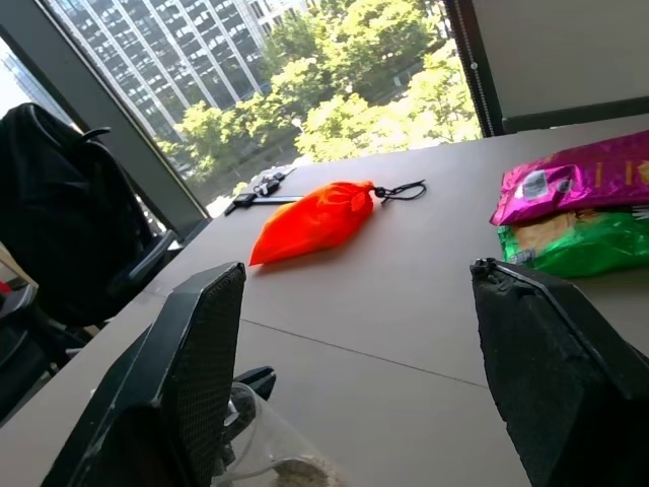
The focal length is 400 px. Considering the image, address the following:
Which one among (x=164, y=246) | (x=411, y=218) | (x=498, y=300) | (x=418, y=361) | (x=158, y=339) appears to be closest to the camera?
(x=158, y=339)

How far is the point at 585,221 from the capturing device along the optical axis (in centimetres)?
33.0

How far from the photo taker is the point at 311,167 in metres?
0.783

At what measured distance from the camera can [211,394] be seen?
0.072 metres

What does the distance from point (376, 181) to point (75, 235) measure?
0.706 metres

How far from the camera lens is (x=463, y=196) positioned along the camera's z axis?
48.1cm

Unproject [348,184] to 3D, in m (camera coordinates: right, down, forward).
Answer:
(0.038, -0.086, 0.530)

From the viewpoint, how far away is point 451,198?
48.9cm

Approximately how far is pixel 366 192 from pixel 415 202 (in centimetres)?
6.4

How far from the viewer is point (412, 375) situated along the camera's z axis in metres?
0.341

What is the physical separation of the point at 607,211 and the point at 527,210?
5.9cm

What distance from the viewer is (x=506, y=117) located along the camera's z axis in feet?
2.012

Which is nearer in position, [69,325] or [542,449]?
[542,449]

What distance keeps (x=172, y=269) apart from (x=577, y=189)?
73.4cm

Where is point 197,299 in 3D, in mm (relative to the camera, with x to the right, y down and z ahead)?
(-22, 9, 73)

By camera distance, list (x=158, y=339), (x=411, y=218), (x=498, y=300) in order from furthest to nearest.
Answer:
(x=411, y=218) > (x=498, y=300) > (x=158, y=339)

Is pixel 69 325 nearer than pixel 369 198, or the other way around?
pixel 369 198

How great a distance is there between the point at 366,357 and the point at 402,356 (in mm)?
35

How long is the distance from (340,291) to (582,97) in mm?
421

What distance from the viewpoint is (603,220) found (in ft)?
1.060

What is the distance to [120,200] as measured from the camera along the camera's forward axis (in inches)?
36.15

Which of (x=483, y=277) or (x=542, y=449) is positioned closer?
(x=542, y=449)

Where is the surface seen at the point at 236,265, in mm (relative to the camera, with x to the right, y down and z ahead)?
(-21, 4, 101)
